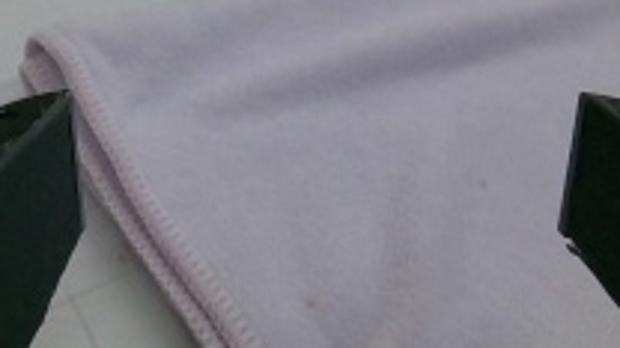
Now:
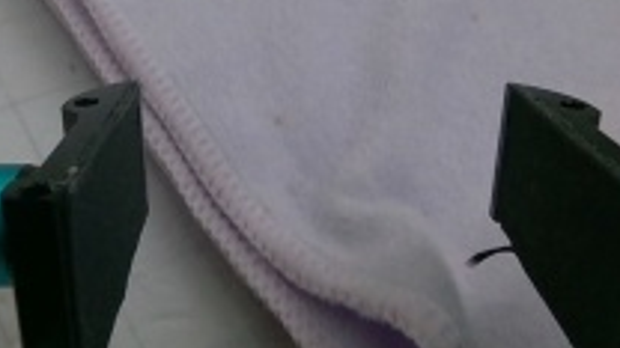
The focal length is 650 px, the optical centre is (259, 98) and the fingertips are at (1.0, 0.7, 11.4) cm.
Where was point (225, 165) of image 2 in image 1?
out of view
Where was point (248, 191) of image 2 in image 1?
out of view
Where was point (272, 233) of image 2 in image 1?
out of view
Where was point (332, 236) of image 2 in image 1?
out of view
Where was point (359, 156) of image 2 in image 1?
[386, 334]
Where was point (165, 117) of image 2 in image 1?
[208, 307]
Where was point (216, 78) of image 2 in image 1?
[252, 266]
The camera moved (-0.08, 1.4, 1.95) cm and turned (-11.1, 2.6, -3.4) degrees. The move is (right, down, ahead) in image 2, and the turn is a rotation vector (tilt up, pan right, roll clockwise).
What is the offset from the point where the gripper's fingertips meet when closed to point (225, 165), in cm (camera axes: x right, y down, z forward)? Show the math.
In image 1: out of view, so can't triangulate
Estimated depth ≈ 10.9 cm
Right of the camera = (x - centre x) · depth / focal length = (225 - 259) · 10.9 / 650 = -0.6 cm
Down from the camera = (y - centre y) · depth / focal length = (165 - 98) · 10.9 / 650 = 1.1 cm
Offset = (right, down, depth) - fingertips = (-0.6, 1.1, 10.9) - (1.0, 0.7, 11.4) = (-1.6, 0.4, -0.5) cm
Is that point where the fingertips would close? yes
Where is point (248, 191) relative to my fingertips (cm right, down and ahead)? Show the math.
In image 1: out of view, so can't triangulate
Estimated depth ≈ 10.8 cm
Right of the camera = (x - centre x) · depth / focal length = (248 - 259) · 10.8 / 650 = -0.2 cm
Down from the camera = (y - centre y) · depth / focal length = (191 - 98) · 10.8 / 650 = 1.5 cm
Offset = (right, down, depth) - fingertips = (-0.2, 1.5, 10.8) - (1.0, 0.7, 11.4) = (-1.2, 0.8, -0.6) cm
Is that point where the fingertips would close? yes
